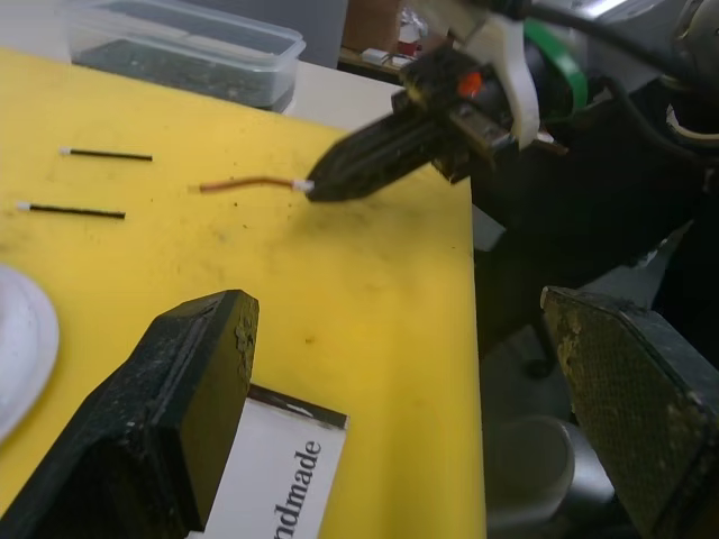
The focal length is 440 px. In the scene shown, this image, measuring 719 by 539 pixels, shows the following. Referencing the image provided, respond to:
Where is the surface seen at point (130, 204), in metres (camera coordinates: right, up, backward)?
(-0.128, 0.036, -0.246)

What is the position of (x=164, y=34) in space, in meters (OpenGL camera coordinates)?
(-0.180, 0.216, -0.403)

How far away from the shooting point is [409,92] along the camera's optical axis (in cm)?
22.9

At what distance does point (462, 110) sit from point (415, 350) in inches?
4.52

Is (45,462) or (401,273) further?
(401,273)

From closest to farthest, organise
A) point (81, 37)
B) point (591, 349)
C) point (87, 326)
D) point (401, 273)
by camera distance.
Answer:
point (591, 349)
point (87, 326)
point (401, 273)
point (81, 37)

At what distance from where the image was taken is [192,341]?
7.0cm

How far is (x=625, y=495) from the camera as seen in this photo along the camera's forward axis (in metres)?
0.070

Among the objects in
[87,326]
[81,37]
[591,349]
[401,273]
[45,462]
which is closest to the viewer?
[45,462]

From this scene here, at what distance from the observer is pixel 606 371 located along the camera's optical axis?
0.253 ft

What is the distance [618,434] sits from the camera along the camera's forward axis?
7.3 cm

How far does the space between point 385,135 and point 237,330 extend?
0.569 ft

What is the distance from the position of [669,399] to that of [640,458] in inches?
0.46

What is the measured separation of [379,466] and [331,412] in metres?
0.026

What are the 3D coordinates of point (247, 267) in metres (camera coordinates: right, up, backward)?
(-0.058, 0.001, -0.227)

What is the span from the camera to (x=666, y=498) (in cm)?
6.3

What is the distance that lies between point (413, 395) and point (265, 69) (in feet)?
1.059

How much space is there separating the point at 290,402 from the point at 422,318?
0.084 metres

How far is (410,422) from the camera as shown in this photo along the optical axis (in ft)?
0.584

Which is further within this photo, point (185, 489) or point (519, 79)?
point (519, 79)

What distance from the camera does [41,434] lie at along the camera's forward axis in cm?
14.7

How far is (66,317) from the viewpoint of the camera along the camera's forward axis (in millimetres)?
183

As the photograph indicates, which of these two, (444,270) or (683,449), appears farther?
(444,270)
